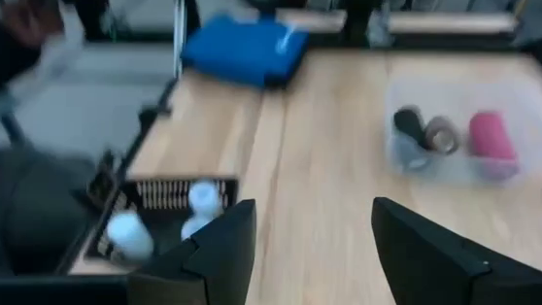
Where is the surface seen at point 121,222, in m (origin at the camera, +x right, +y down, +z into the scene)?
(-0.160, 0.076, 0.342)

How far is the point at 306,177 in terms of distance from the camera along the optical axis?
450 mm

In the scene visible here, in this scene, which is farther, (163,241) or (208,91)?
(208,91)

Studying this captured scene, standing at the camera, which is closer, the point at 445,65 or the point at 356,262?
the point at 356,262

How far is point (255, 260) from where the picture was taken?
368 millimetres

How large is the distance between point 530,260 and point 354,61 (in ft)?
1.49

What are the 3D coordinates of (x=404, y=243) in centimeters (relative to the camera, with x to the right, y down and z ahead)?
(3.5, 2.4, 8.1)

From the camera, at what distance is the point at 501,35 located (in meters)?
0.66

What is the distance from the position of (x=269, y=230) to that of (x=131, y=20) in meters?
0.68

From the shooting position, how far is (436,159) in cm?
39.4

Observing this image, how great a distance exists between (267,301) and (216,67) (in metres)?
0.43

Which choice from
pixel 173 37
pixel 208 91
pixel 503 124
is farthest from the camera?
pixel 173 37

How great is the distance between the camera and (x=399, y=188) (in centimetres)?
42.4

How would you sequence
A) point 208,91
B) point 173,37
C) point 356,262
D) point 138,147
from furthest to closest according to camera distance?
point 173,37
point 208,91
point 138,147
point 356,262

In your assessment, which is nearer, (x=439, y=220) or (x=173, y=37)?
(x=439, y=220)

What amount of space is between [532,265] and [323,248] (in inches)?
9.32

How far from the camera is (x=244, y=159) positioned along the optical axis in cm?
48.1

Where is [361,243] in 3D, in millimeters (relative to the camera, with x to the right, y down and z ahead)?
(110, 110, 374)

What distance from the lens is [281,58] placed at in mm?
564

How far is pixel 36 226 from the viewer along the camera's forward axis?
0.62m

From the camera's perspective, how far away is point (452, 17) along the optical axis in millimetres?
732

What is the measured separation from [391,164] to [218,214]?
261 mm

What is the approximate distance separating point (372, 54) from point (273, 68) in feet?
0.80
